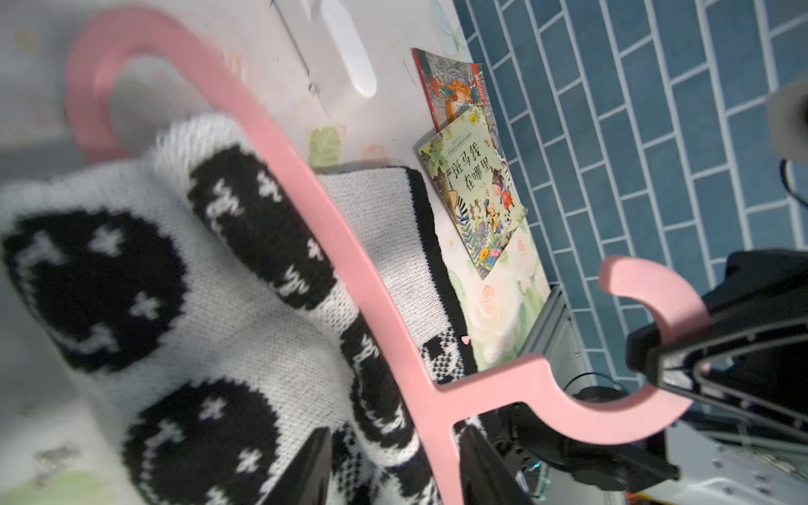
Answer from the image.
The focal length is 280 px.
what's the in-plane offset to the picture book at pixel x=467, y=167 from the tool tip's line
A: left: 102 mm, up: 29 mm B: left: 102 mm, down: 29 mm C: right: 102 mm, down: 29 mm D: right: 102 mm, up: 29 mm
D
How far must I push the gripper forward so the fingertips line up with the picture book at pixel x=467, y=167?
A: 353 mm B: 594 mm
A
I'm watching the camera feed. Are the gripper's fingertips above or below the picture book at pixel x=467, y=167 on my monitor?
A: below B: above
A
